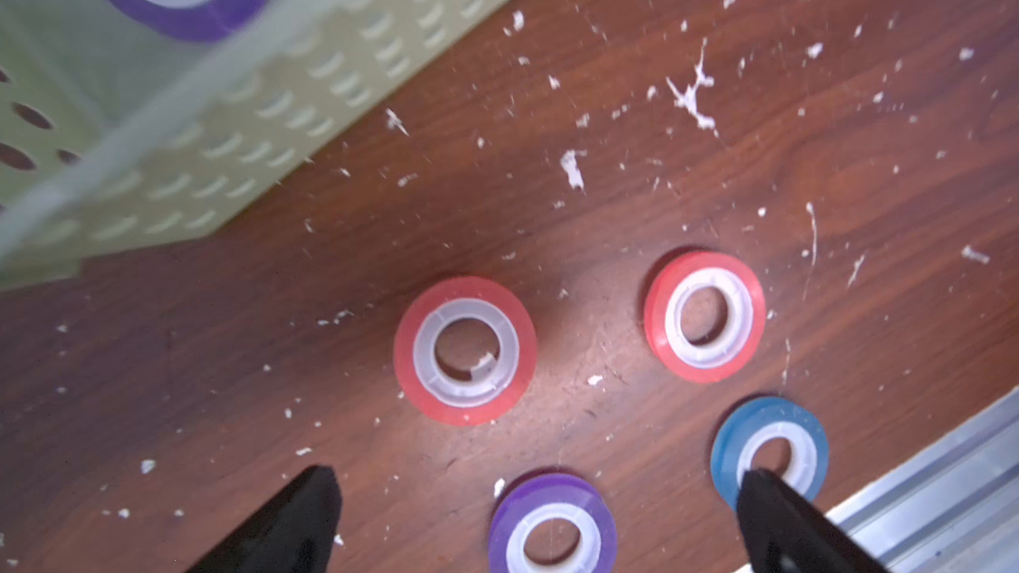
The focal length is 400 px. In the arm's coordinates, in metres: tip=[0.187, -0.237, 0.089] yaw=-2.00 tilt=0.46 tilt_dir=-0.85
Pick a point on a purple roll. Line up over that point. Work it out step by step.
Purple roll: pixel (199, 8)
Spot straight below the gripper: (507, 371)
Gap right in the picture ~ -0.099 m
Gap up in the picture ~ 0.121 m
Picture right, in the arm's axes = (cos(yaw), sin(yaw)) = (cos(-2.00), sin(-2.00)) = (-0.416, -0.909)
Picture up, in the arm's axes = (-sin(yaw), cos(yaw)) = (0.909, -0.416)
Move = gap right * picture right + gap up * picture up = -0.099 * (-0.416, -0.909) + 0.121 * (0.909, -0.416) = (0.151, 0.040) m
Goal = tip + move = (0.187, -0.237) + (0.151, 0.040) = (0.338, -0.197) m
Distance to move = sqrt(0.151**2 + 0.040**2) = 0.156 m
Lined up before the move (within 0.02 m)? 0.156 >= 0.02, so no
